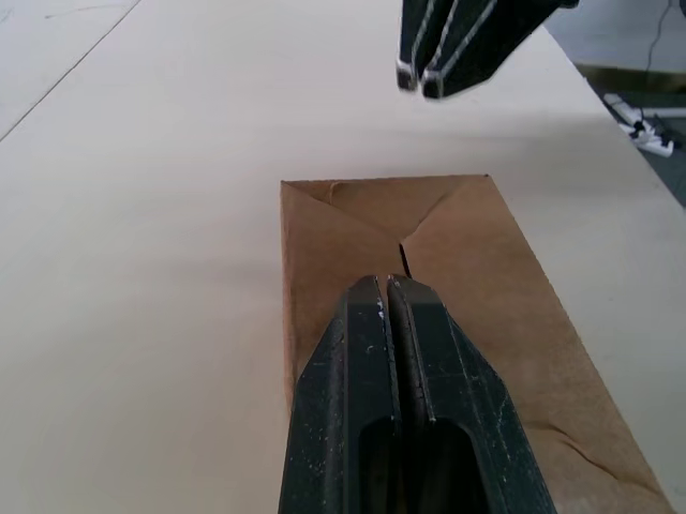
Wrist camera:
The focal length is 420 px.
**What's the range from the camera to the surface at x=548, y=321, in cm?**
Approx. 10.2 cm

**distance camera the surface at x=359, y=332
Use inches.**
Approx. 2.8 in

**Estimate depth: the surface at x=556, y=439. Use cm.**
Approx. 8.3 cm

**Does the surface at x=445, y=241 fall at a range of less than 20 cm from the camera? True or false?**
True

